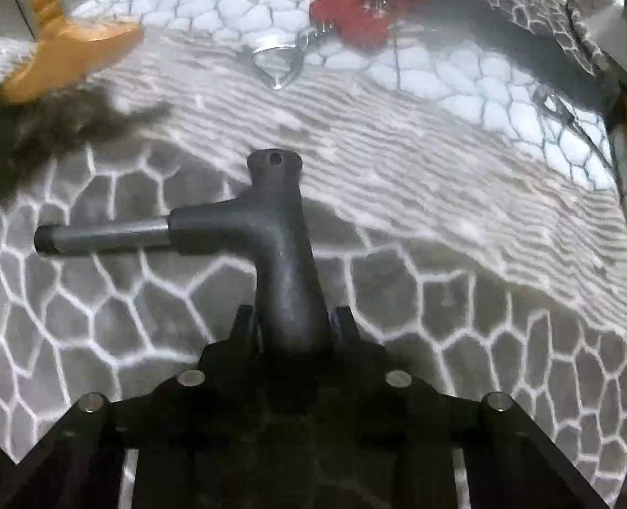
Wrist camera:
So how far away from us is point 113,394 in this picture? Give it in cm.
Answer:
Estimated at 11.3 centimeters.
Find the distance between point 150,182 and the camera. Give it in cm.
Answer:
It's roughly 14.3 centimeters from the lens.
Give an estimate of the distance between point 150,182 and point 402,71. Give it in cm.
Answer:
I'd say 16.0 centimeters.
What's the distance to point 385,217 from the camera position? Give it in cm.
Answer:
It's roughly 14.9 centimeters from the lens.
